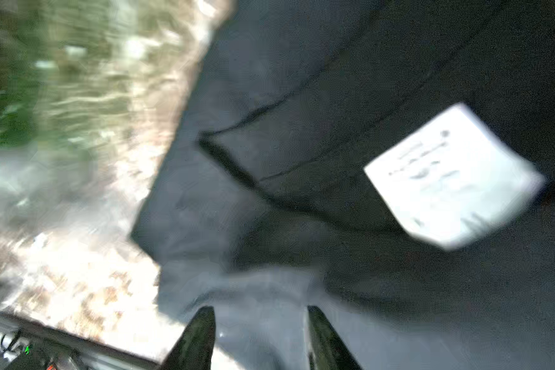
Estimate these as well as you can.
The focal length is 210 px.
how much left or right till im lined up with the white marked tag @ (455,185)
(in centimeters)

7.0 centimeters right

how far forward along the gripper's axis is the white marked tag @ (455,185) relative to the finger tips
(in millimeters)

6 millimeters

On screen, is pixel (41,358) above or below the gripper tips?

below

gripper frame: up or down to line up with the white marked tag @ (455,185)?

up

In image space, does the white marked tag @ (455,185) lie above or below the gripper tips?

above

